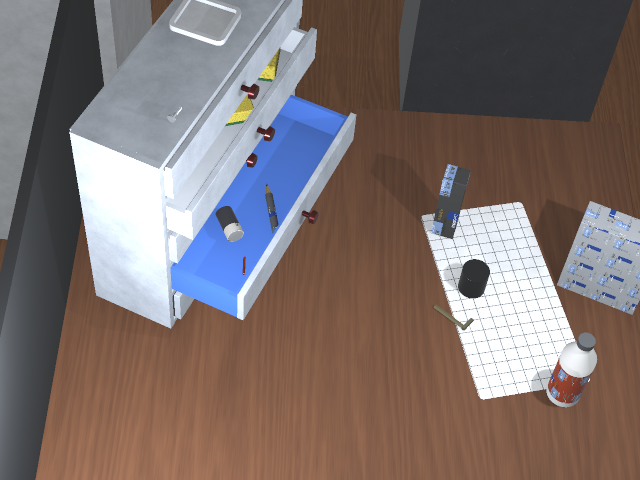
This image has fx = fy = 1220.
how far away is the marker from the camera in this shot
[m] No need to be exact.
2.3 m.
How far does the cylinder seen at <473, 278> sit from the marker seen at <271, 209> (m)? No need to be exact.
0.4 m.
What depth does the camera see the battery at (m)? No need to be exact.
2.2 m.
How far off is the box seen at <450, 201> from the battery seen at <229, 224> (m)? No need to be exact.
0.4 m.
